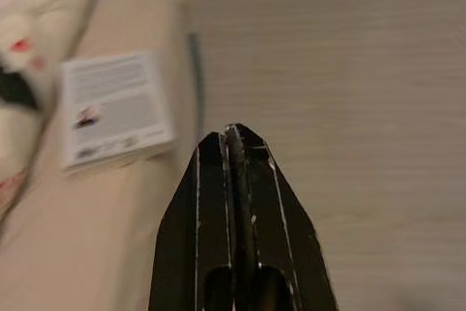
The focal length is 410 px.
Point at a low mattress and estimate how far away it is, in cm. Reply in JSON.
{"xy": [69, 262], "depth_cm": 43.5}
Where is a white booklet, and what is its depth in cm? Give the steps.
Location: (115, 108)
Edge pixels: (65, 115), (167, 98)
Apparent size = √((167 − 65)² + (115 − 98)²) = 103 px
Real size ≈ 14.4 cm
Distance = focal length × real size / apparent size = 410 × 14.4 / 103 = 57.3 cm
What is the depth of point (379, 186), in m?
0.867
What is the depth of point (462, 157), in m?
0.882
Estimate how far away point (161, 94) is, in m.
0.595
